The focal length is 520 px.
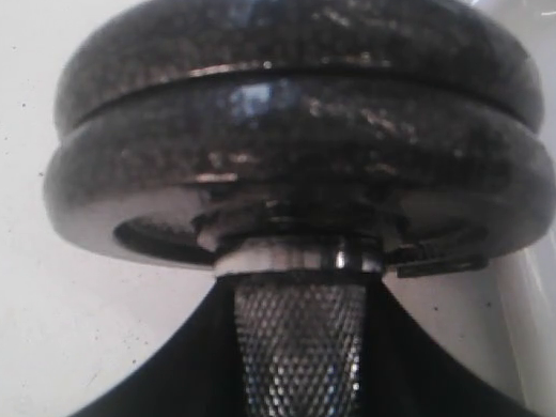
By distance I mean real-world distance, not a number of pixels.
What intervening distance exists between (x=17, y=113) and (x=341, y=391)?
0.587ft

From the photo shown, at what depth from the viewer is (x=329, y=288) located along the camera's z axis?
3.16 inches

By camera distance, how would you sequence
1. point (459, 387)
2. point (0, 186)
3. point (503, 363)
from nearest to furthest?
point (459, 387) → point (503, 363) → point (0, 186)

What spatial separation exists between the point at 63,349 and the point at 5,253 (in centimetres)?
4.2

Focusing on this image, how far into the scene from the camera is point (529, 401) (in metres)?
0.141

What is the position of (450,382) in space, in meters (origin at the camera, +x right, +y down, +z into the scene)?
(0.022, 0.022, 0.070)

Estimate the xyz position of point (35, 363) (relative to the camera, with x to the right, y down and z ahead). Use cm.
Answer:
(-7.6, 4.8, 17.4)

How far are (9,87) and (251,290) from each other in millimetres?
175

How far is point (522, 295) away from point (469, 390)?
88 millimetres

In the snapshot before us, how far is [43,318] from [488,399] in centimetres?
15.0

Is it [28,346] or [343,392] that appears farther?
[28,346]

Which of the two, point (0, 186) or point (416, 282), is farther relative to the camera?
point (0, 186)

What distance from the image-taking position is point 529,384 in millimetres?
142

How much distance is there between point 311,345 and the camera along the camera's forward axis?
0.260 feet

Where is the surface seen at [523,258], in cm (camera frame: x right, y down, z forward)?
(6.8, 1.4, 14.7)

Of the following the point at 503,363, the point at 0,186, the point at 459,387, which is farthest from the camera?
the point at 0,186

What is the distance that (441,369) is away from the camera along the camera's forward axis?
73mm

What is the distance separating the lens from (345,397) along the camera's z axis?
0.262 feet

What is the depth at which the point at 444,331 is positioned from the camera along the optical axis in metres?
0.149

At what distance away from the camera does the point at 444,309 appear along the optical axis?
0.493ft

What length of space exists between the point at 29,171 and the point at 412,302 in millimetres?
142

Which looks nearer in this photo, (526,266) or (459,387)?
(459,387)

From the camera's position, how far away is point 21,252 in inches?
7.35
